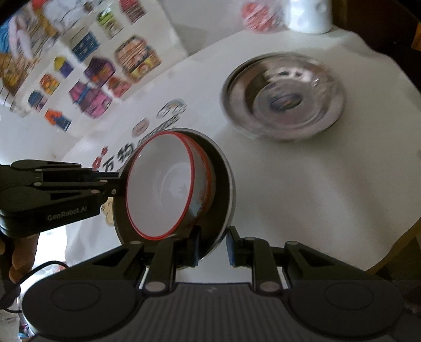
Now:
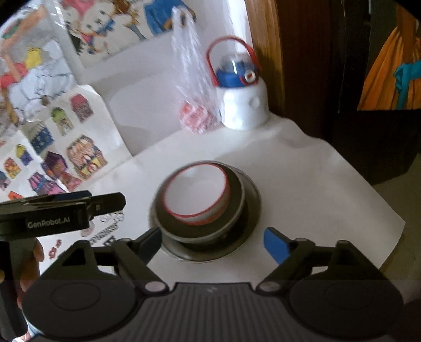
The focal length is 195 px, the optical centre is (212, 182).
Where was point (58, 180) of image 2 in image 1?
[104, 86]
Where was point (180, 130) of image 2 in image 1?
[241, 30]
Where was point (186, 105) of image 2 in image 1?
[249, 5]
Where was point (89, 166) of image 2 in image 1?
[141, 67]
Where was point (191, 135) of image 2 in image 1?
[254, 35]
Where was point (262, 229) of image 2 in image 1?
[343, 119]
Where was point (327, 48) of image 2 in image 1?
out of view
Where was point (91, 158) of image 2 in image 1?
[143, 58]
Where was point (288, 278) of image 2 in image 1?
on the gripper
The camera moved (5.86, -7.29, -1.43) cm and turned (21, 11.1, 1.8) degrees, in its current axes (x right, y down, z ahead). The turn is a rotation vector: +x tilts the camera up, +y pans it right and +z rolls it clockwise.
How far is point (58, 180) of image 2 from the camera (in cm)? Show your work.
In image 1: (104, 86)
Lens distortion: too large to triangulate
Depth by eye ≈ 37.3 cm
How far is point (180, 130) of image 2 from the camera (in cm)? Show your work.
In image 1: (241, 30)
Lens distortion: too large to triangulate
Depth by eye ≈ 48.0 cm
